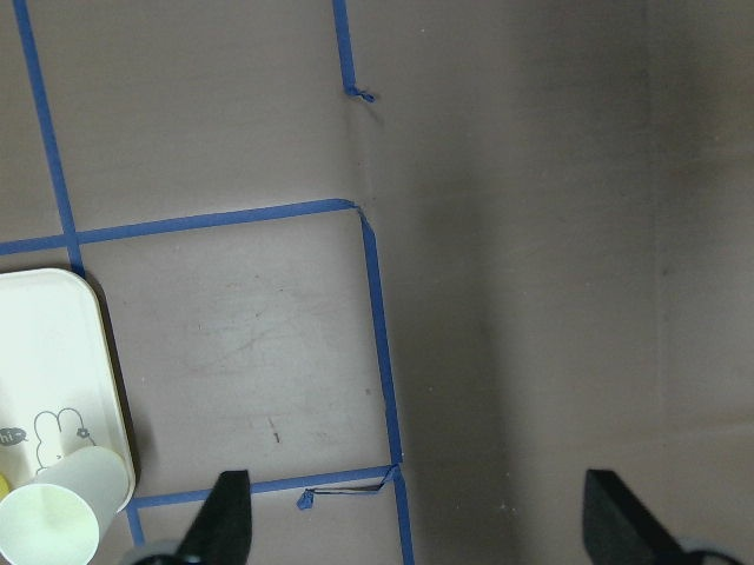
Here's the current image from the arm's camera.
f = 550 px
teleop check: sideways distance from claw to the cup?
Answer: left by 28.2 cm
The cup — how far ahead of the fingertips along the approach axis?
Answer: 26.9 cm
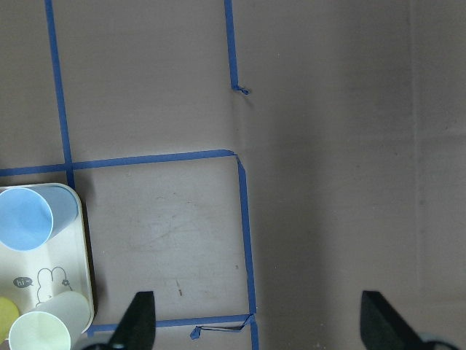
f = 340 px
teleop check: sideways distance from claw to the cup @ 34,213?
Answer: left by 29.1 cm
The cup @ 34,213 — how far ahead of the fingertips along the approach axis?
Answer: 30.2 cm
